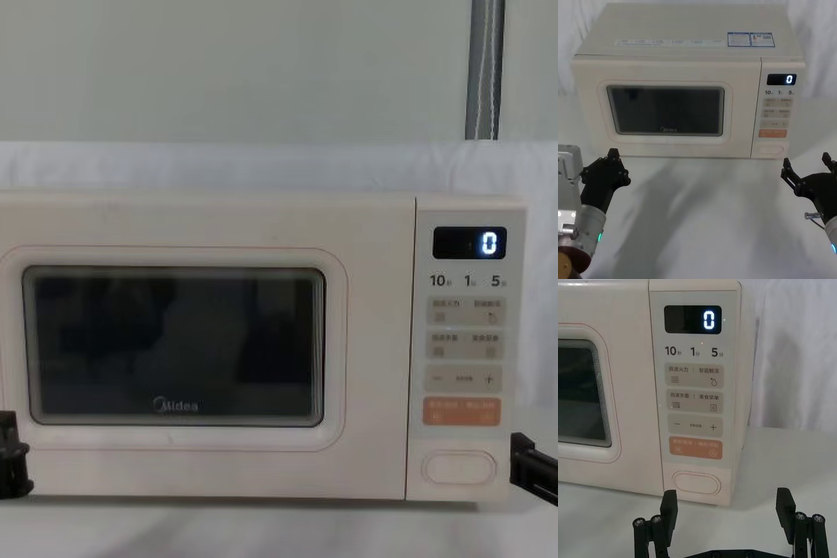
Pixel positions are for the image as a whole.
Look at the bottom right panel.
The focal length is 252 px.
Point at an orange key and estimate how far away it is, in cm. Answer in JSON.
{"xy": [695, 447], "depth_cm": 27.2}
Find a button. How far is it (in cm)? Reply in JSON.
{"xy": [697, 485], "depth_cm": 29.1}
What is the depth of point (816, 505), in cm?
31.9
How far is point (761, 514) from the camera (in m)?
0.303
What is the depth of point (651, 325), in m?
0.232
